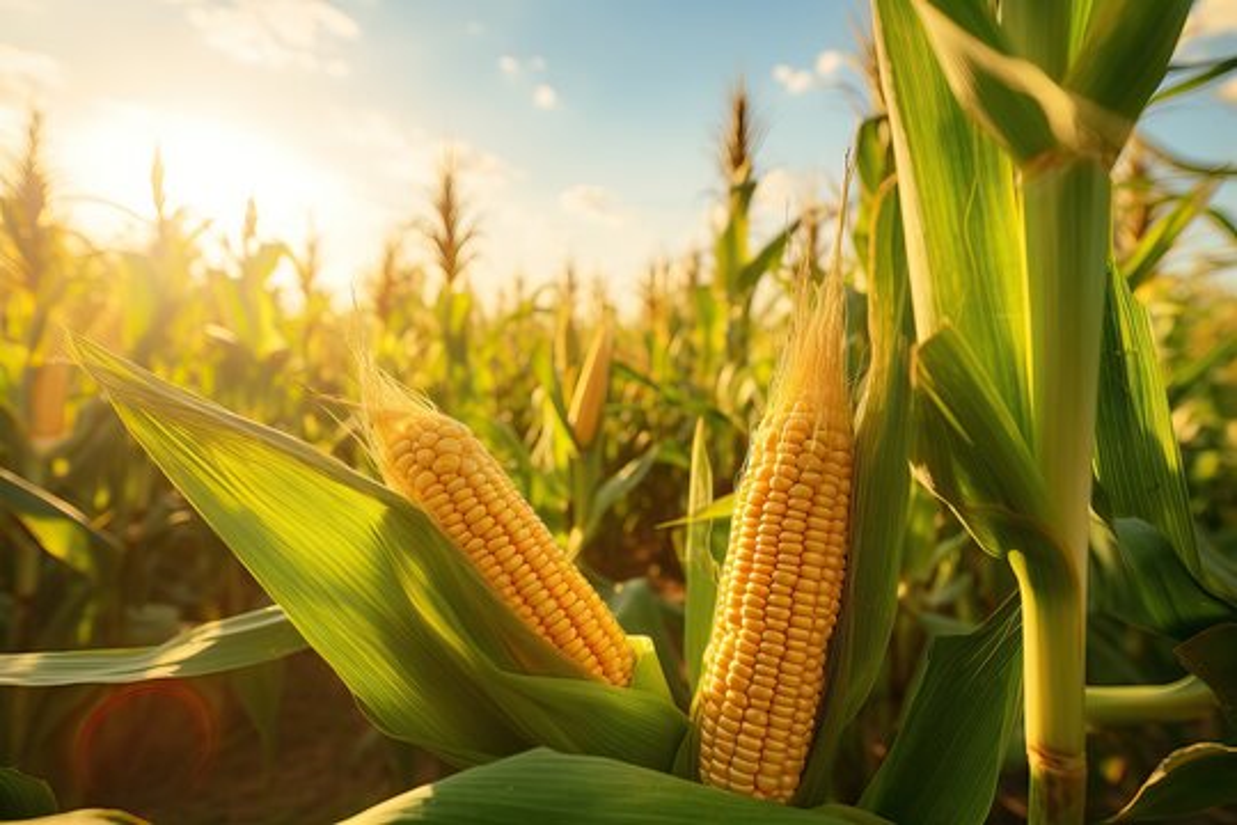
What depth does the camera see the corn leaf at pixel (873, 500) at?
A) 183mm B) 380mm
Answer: B) 380mm
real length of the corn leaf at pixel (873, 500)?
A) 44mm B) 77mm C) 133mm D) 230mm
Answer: D) 230mm
